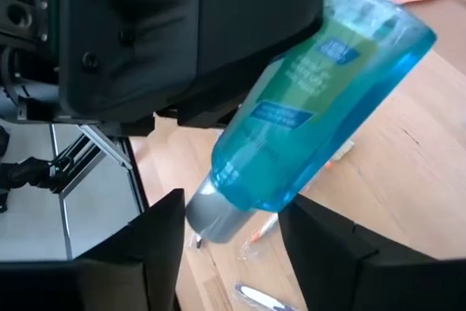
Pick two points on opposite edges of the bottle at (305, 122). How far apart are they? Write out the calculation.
True span ≈ 2.8 cm
Endpoints: (258, 79), (335, 150)
Span in the image = √((335 - 258)² + (150 - 79)²) = 105 px
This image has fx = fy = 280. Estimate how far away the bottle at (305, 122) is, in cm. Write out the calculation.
Depth = focal length × true span / span in the image = 280 × 2.8 / 105 = 7.5 cm
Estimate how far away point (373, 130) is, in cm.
32.6
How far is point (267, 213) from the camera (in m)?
0.380
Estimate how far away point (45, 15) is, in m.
0.084
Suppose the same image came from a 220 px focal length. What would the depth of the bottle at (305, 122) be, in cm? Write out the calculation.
Depth = focal length × true span / span in the image = 220 × 2.8 / 105 = 5.9 cm
